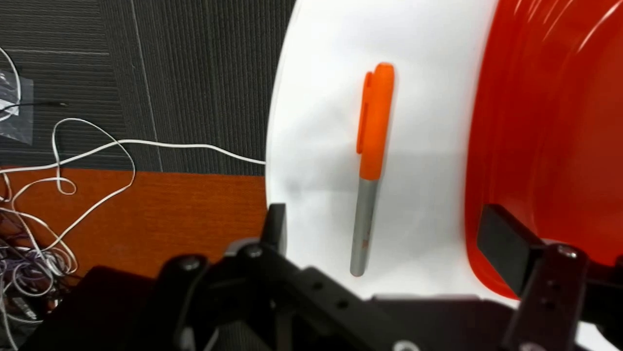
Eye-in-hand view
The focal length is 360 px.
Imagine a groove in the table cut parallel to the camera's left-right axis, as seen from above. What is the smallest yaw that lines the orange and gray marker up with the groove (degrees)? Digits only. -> 88
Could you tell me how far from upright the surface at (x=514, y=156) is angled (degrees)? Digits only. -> 86
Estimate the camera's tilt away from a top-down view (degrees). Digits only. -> 27
